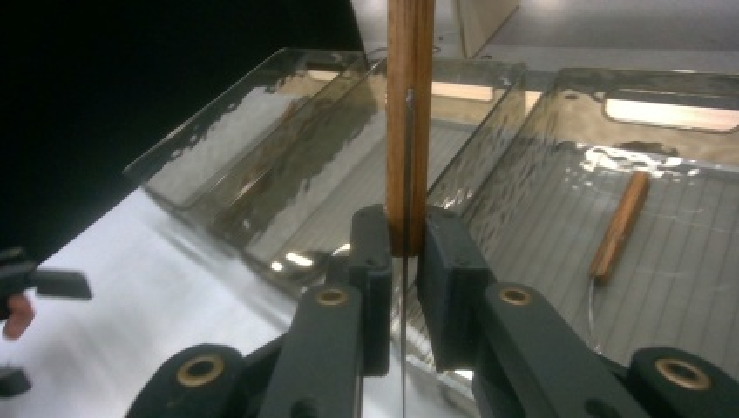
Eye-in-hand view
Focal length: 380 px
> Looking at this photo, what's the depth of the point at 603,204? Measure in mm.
Roughly 292 mm
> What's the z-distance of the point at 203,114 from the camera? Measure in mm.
Roughly 456 mm
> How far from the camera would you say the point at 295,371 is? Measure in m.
Roughly 0.052 m
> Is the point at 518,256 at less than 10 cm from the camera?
No
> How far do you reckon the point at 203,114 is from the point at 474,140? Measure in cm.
Roughly 33.6 cm
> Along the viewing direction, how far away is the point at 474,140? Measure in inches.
Roughly 11.0 in
